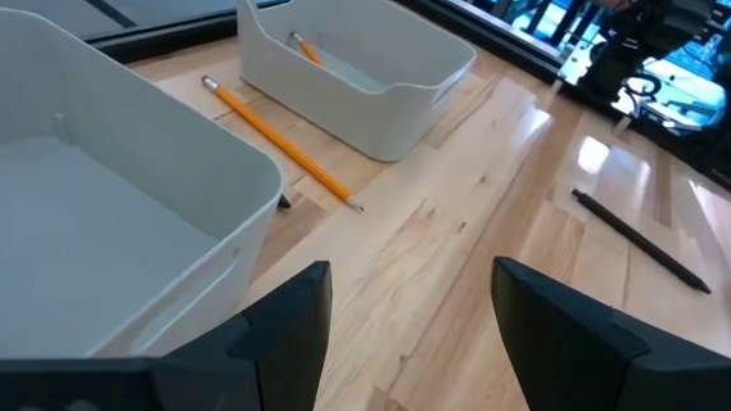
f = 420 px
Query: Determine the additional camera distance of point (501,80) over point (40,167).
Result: Depth-wise, point (501,80) exceeds point (40,167) by 32 cm.
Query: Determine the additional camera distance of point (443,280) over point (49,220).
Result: Depth-wise, point (443,280) exceeds point (49,220) by 5 cm.
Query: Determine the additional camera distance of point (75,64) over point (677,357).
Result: Depth-wise, point (75,64) exceeds point (677,357) by 18 cm.
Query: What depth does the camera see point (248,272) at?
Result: In this image, the depth of point (248,272) is roughly 22 cm.
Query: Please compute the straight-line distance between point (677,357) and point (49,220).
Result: The real-world distance between point (677,357) and point (49,220) is approximately 28 cm.
